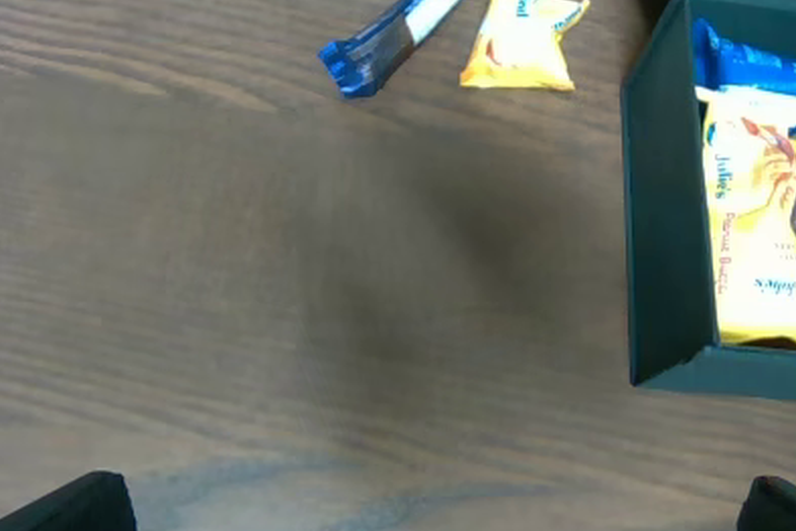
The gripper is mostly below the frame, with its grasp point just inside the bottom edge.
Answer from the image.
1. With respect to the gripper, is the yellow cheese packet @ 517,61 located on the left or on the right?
Right.
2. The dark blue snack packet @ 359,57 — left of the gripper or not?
Yes.
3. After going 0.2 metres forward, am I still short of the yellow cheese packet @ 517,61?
Yes.
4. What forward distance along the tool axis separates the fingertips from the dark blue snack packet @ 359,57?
0.299 metres.
